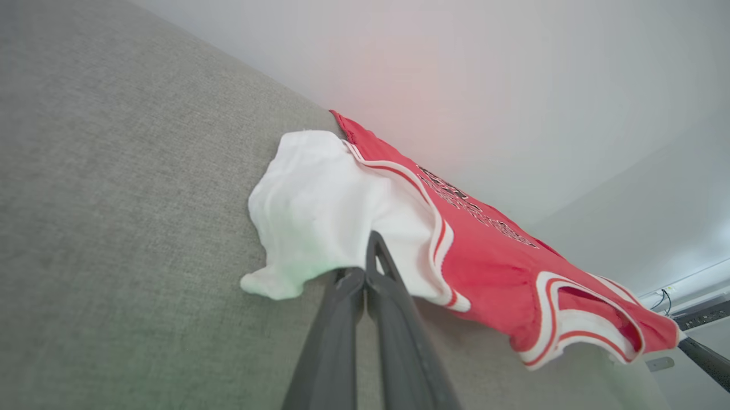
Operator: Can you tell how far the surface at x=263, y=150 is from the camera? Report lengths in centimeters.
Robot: The depth is 20 centimeters.
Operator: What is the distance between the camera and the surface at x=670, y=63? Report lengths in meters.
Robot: Roughly 0.43 meters from the viewpoint.
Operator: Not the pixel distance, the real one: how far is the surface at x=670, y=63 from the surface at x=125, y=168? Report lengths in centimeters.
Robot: About 72 centimeters, straight-line.
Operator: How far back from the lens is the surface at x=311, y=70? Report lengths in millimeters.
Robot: I'd estimate 430 millimeters.
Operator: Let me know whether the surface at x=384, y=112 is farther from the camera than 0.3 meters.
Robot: yes
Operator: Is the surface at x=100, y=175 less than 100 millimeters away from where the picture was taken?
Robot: no
